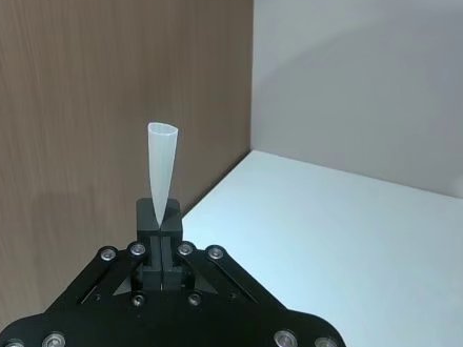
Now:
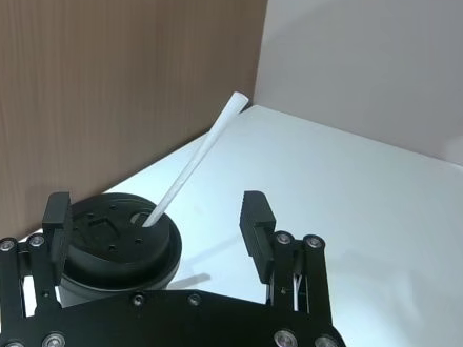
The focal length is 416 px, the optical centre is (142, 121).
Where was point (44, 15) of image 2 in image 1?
[22, 135]
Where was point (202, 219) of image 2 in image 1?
hidden
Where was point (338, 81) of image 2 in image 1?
[333, 123]
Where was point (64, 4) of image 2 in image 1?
[42, 118]
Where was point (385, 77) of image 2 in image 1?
[381, 117]
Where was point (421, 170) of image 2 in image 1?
[430, 213]
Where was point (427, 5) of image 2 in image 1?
[415, 45]
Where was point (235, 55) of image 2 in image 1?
[225, 108]
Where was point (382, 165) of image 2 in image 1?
[389, 211]
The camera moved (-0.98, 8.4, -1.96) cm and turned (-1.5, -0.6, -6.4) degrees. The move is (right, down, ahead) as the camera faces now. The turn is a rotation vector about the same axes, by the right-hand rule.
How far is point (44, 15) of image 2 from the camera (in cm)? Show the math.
In image 1: (22, 135)
Lens distortion: small
With the camera's turn undone = (22, 135) rotated by (1.5, 0.6, 6.4) degrees = (27, 111)
Parallax in y = 111 - 15 = 96 px
Pixels from centre = 111 - 121 = -10 px
Depth = (focal length · move down - pixels from centre · move ahead) / parallax = (416 · 8.4 - (-10) · (-1.96)) / 96 = (3494.4 - 19.6) / 96 = 3474.8 / 96 = 36.2 cm
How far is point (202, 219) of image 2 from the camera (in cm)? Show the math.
In image 1: hidden, so can't triangulate
Depth ≈ 45.0 cm
